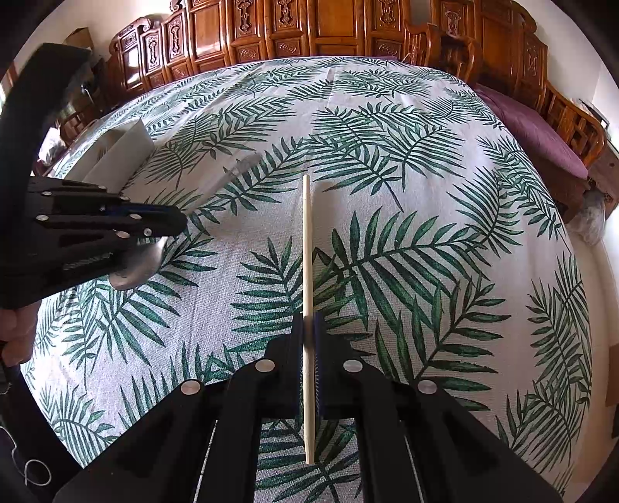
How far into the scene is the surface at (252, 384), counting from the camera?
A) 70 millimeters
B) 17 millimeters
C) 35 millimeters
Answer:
A) 70 millimeters
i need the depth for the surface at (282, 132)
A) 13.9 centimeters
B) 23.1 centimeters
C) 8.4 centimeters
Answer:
B) 23.1 centimeters
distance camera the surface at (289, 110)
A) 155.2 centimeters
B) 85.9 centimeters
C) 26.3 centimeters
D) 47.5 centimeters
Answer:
C) 26.3 centimeters
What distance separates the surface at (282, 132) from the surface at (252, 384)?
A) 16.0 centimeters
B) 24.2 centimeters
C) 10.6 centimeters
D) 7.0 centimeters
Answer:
B) 24.2 centimeters
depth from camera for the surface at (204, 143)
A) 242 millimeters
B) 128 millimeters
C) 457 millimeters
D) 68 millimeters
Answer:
A) 242 millimeters
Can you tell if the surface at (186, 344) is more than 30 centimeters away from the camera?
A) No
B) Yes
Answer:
A) No
